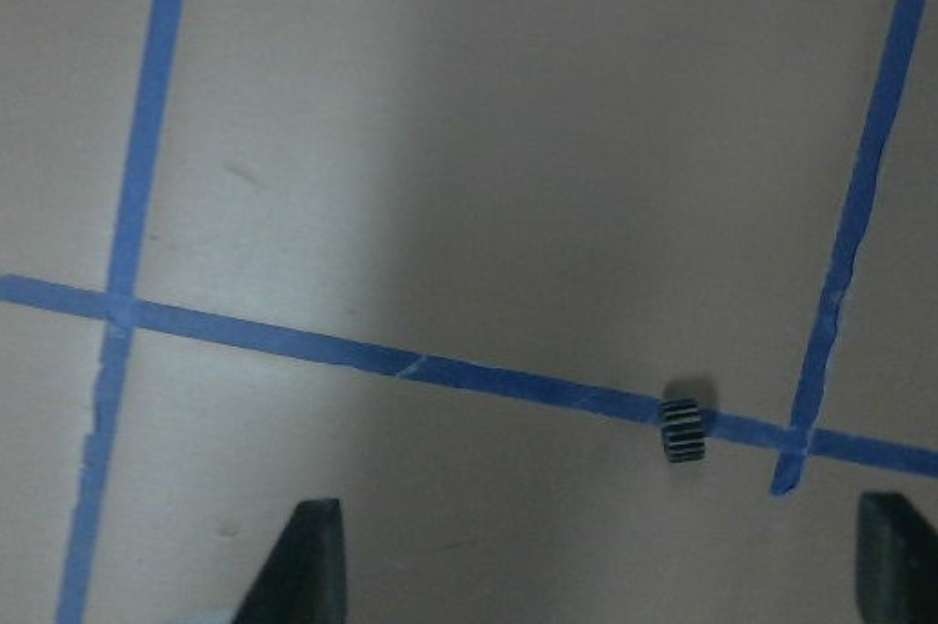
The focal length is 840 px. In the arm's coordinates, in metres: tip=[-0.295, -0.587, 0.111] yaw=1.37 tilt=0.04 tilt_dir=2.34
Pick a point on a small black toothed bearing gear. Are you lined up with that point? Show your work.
Small black toothed bearing gear: at (683, 436)
Where the gripper would land: (559, 343)
Gap right in the image ≈ 0.043 m
Gap up in the image ≈ -0.034 m
Image right, in the arm's axes = (cos(yaw), sin(yaw)) = (cos(1.37), sin(1.37)) = (0.199, 0.980)
Image up, in the arm's axes = (-sin(yaw), cos(yaw)) = (-0.980, 0.199)
Move = gap right × image right + gap up × image up = 0.043 × (0.199, 0.980) + (-0.034) × (-0.980, 0.199) = (0.042, 0.035) m
Goal = tip + move = (-0.295, -0.587) + (0.042, 0.035) = (-0.253, -0.552) m
Distance to move = √(0.042² + 0.035²) = 0.055 m
Lined up (within 0.02 m)? 0.055 ≥ 0.02, so no
